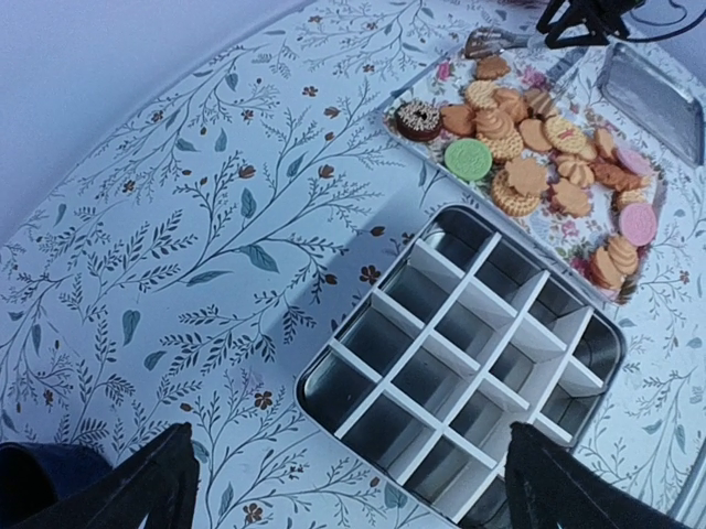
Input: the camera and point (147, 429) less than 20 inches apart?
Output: yep
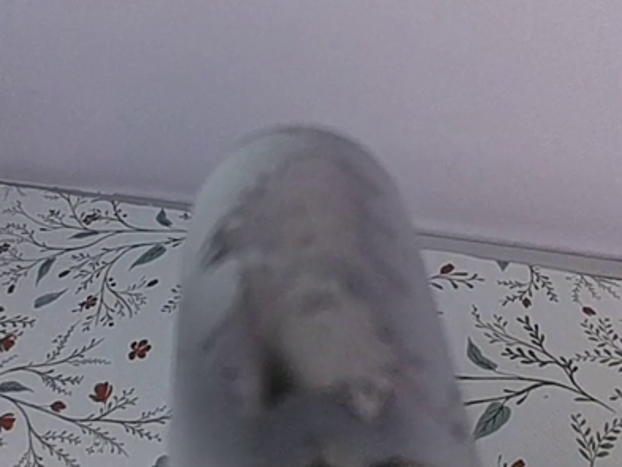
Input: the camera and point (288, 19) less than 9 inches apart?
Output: nope
